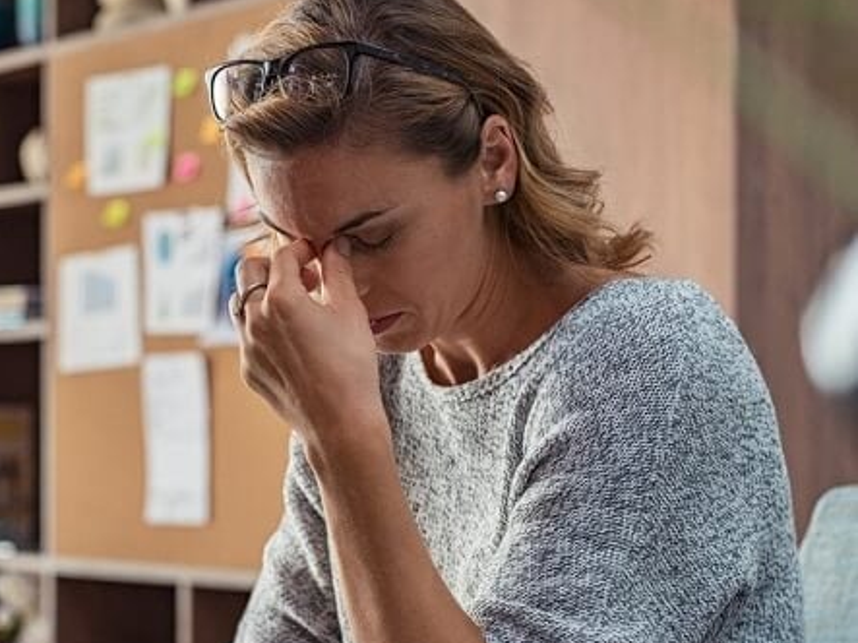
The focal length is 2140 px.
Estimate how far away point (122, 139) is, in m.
3.740
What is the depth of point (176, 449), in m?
3.594
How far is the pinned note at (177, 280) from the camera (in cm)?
359.8
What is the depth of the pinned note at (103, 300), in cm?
382.6
